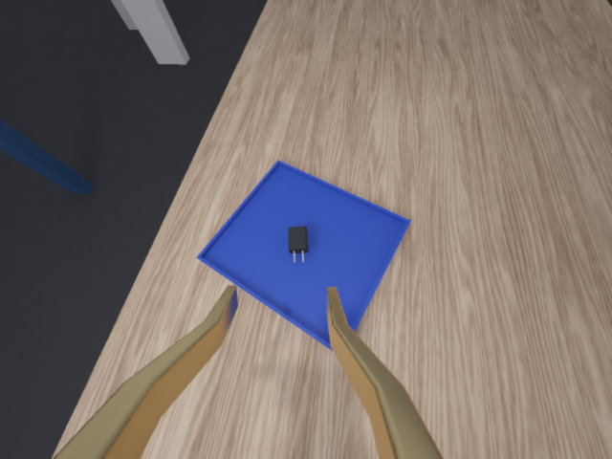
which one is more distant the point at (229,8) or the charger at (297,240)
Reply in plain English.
Between the point at (229,8) and the charger at (297,240), the object deeper in the scene is the point at (229,8).
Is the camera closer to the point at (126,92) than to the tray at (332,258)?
No.
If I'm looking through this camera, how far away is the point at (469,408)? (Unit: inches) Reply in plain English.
From where the picture was taken, the point at (469,408) is about 11.0 inches away.
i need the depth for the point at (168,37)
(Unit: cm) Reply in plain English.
The point at (168,37) appears at a camera distance of 158.0 centimetres.
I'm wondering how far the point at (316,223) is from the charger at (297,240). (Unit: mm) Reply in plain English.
A string stretched from the charger at (297,240) to the point at (316,223) would measure 52 millimetres.
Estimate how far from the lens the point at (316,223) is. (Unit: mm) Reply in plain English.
The point at (316,223) lies at roughly 397 millimetres from the camera.
